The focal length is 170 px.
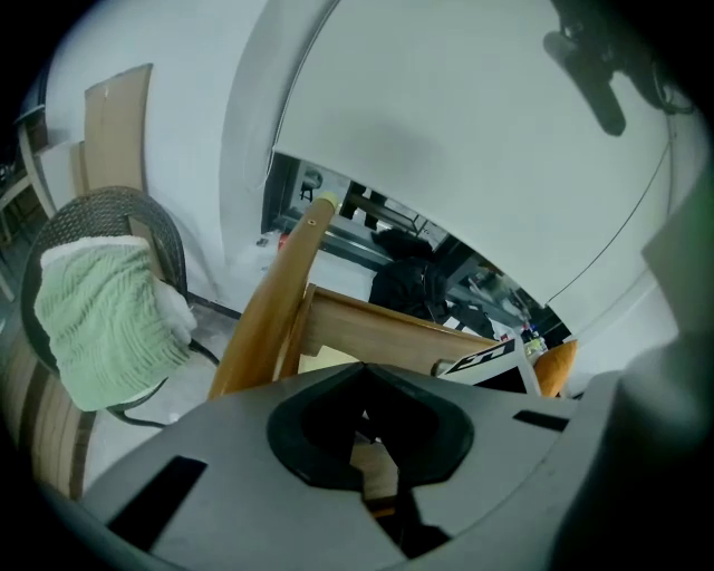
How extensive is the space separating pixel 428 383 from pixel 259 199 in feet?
2.200

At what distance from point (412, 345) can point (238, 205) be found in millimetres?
568

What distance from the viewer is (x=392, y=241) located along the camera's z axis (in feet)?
3.001

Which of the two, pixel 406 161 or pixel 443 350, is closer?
pixel 443 350

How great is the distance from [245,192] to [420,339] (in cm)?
59.2

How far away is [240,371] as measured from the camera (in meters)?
0.081

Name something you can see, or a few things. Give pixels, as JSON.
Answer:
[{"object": "white wall", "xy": [446, 122]}]

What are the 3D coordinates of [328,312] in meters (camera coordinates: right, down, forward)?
(-0.048, 0.044, 0.242)

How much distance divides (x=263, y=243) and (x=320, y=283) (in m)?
0.292

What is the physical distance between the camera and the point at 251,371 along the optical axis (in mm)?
85

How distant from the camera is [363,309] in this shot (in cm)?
26.5

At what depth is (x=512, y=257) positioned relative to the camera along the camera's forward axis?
587 mm

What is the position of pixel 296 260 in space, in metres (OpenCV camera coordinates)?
(-0.046, -0.016, 0.116)

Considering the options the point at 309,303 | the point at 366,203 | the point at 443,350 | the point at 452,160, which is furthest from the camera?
the point at 366,203

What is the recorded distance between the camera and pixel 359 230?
3.326 feet

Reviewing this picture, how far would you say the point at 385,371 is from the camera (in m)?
0.091

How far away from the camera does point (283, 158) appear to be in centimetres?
50.4
